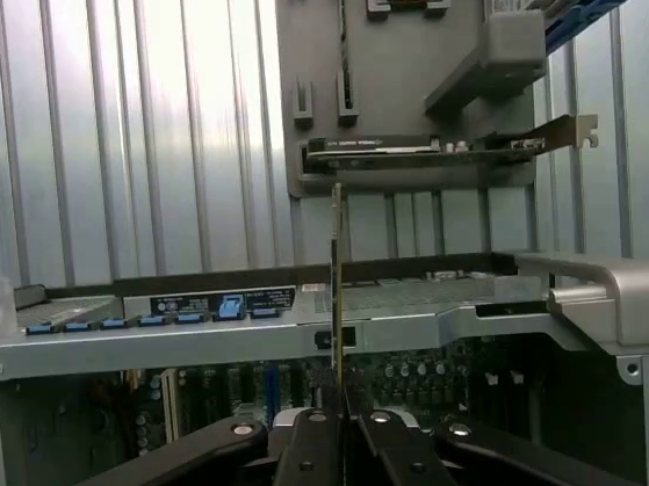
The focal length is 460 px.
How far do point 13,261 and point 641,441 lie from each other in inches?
18.13

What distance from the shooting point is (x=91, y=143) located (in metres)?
0.38

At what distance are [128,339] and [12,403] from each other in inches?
3.21

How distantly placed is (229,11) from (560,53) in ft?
0.93

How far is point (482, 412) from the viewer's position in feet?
1.24

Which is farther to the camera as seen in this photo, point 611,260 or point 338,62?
point 338,62

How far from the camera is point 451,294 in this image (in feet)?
0.92

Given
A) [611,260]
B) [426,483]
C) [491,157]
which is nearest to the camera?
[426,483]

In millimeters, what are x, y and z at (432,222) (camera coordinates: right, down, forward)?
(91, -18, 391)

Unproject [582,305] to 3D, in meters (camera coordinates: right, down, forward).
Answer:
(0.127, 0.031, 0.228)

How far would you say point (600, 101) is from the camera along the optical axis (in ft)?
1.29

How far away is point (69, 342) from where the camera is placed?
218 millimetres

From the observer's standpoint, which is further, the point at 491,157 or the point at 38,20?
the point at 38,20

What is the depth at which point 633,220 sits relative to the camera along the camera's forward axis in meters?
0.40

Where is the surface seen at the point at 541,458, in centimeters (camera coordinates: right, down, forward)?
(4.2, 4.2, 9.0)

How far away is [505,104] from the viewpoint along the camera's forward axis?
0.38 m

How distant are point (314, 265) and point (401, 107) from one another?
148 millimetres

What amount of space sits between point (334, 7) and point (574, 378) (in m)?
0.33

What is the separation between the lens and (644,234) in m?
0.40

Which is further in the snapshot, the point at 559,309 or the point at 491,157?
the point at 491,157

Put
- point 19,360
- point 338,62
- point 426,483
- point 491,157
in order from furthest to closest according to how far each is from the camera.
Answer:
point 338,62
point 491,157
point 19,360
point 426,483

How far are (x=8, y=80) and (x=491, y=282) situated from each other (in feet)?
1.38

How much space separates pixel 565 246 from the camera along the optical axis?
396 millimetres
